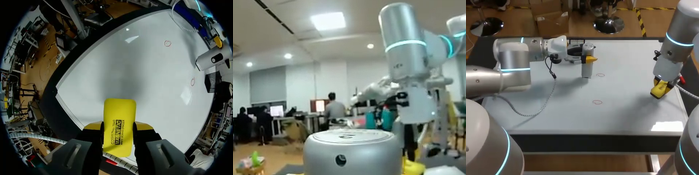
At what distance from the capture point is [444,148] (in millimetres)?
1793

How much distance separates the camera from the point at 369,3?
264.3cm

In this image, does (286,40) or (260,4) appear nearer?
(260,4)

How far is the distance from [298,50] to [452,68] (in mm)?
4125

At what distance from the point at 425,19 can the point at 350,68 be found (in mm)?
2536

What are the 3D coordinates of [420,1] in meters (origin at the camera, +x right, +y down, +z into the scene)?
(1.211, -1.521, 2.494)

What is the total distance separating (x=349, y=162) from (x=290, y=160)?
10.957ft

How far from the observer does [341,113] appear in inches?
149.99

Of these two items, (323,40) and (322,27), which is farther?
(323,40)

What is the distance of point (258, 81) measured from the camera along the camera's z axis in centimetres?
505.2

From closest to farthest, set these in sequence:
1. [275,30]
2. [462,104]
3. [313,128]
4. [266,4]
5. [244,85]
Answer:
[462,104]
[266,4]
[275,30]
[313,128]
[244,85]

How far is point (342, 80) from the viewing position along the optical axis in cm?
488.8

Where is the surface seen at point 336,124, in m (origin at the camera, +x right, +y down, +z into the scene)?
(-0.129, 0.363, 1.613)

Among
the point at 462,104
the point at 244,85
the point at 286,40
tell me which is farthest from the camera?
the point at 244,85

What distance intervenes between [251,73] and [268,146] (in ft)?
8.620

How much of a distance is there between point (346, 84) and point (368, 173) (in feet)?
15.778

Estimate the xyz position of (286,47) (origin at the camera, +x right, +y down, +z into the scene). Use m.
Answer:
(-1.592, -1.038, 4.034)

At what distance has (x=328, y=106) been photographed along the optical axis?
12.974ft

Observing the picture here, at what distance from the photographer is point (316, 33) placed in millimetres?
3625

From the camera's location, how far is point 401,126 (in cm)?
36.5

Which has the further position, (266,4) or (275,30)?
(275,30)

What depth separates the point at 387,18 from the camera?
37.1 cm

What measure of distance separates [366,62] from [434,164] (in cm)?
452.2
